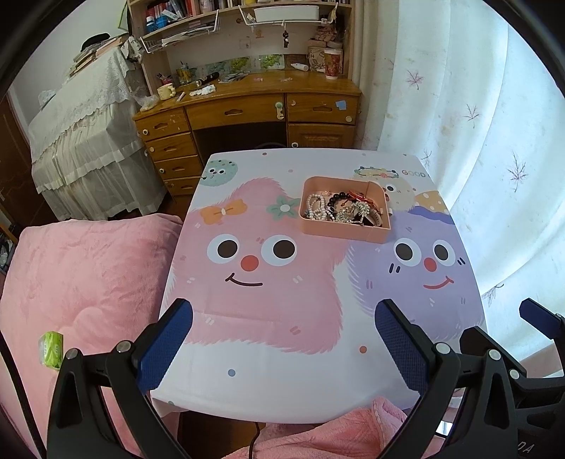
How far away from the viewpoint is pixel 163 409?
0.27 m

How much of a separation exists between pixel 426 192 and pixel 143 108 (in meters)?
1.34

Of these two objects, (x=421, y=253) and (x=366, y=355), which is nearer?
(x=366, y=355)

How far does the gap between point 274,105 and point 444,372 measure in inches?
41.36

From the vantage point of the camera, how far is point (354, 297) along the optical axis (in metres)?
0.35

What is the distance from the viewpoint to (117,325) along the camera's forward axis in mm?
464

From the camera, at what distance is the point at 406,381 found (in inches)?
2.66

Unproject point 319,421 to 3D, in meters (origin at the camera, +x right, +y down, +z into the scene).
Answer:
(0.058, 0.279, 0.243)

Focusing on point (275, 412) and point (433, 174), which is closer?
point (275, 412)

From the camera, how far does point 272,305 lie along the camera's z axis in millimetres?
358

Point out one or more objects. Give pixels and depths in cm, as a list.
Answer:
- table (268, 392): 27.6 cm

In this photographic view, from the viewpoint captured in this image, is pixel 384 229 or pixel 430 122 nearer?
pixel 384 229

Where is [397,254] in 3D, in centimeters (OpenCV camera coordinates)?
(23.5, 3.0, 39.4)

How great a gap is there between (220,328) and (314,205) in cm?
31.7

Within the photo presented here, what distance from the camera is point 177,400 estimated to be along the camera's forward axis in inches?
10.37

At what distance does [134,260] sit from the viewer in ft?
1.90

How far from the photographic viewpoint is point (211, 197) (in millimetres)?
512

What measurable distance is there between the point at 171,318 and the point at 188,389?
0.31 m
